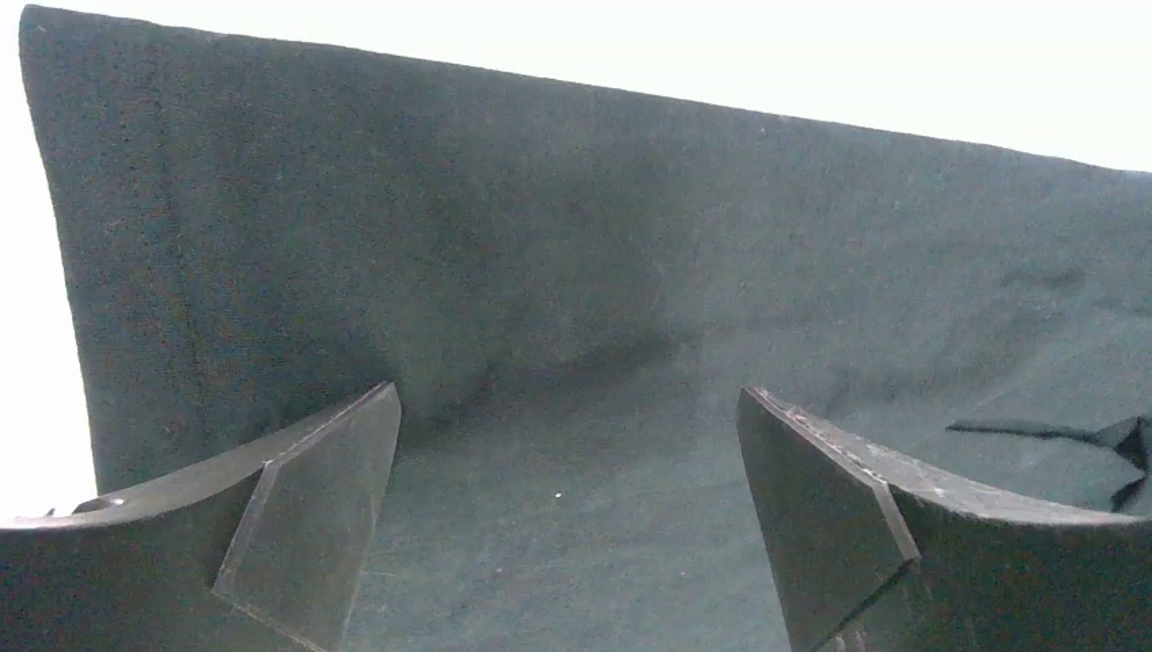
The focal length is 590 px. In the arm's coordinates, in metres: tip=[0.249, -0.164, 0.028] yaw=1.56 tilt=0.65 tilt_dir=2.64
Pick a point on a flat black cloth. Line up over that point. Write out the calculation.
Flat black cloth: pixel (571, 272)
Spot straight below the gripper: (545, 377)
Error right in the picture ≈ 0.007 m
Error up in the picture ≈ 0.030 m
Picture right, in the arm's axes = (cos(yaw), sin(yaw)) = (cos(1.56), sin(1.56)) = (0.011, 1.000)
Picture up, in the arm's axes = (-sin(yaw), cos(yaw)) = (-1.000, 0.011)
Move = error right × picture right + error up × picture up = 0.007 × (0.011, 1.000) + 0.030 × (-1.000, 0.011) = (-0.030, 0.007) m
Target = tip + move = (0.249, -0.164) + (-0.030, 0.007) = (0.219, -0.157) m
Length of the move = √((-0.030)² + 0.007²) = 0.031 m
Lined up before the move (within 0.02 m)? 0.031 ≥ 0.02, so no
